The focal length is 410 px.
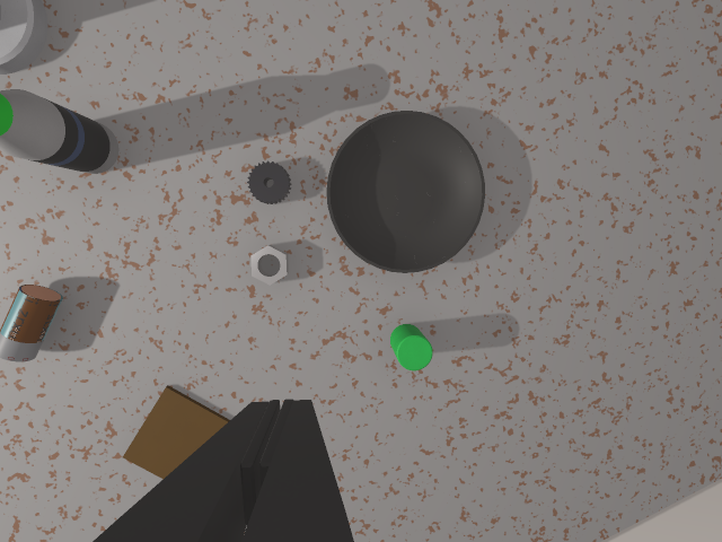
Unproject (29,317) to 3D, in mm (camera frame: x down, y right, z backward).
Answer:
(40, -286, -358)

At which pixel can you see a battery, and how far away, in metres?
(28, 322), 0.359 metres

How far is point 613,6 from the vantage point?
1.290 ft

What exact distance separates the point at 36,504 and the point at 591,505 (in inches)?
22.40

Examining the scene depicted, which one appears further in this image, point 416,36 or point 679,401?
point 679,401

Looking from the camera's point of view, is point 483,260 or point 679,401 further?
point 679,401

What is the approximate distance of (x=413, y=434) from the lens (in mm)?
425

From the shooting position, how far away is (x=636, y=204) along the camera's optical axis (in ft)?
1.361

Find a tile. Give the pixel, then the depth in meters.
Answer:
[173,433], 0.403 meters

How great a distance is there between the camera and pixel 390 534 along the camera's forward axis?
43.5cm

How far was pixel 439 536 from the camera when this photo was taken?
1.438ft

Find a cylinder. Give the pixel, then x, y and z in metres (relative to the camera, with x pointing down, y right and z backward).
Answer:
(411,347), at (0.068, 0.045, -0.367)

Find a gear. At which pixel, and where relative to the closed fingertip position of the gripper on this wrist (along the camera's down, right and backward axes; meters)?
(262, 178), offset (-0.120, -0.070, -0.270)

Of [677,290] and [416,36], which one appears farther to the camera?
[677,290]

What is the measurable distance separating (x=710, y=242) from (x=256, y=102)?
0.472m

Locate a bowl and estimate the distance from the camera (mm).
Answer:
[405, 191], 395 mm

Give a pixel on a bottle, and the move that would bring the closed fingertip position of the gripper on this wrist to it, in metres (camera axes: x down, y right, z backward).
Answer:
(53,134), offset (-0.133, -0.198, -0.190)

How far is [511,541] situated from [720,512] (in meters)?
0.278

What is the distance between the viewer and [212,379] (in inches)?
15.97

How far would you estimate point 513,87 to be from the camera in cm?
39.5

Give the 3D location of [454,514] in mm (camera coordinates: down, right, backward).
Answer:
(256, 98, -437)

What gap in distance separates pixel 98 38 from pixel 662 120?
0.534 meters

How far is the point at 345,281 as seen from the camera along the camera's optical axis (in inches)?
15.90
